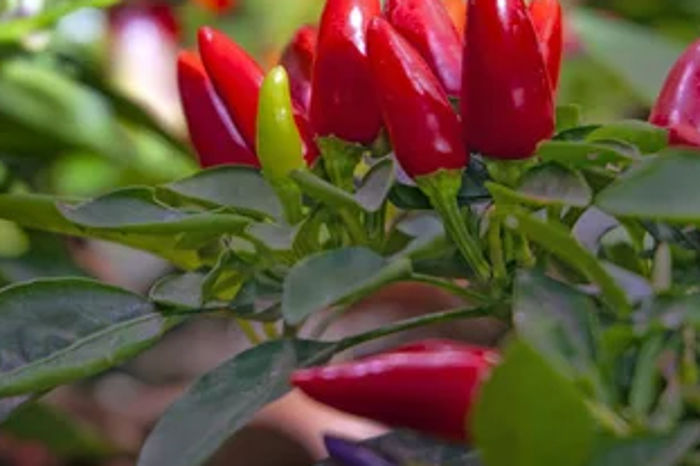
<question>Can you tell how far the green leaf at (x=28, y=343) is from the camera? Reply in plain English.</question>
<answer>I'd say 36.9 cm.</answer>
<question>What's the 3D distance the green leaf at (x=28, y=343) to the cluster of red chili peppers at (x=386, y=79)? Reply in plain English.</question>
<answer>Around 7.1 cm.</answer>
<question>Need depth of the cluster of red chili peppers at (x=386, y=79) from the camera. Reply in plain English.</question>
<answer>The camera is 36.9 cm from the cluster of red chili peppers at (x=386, y=79).</answer>
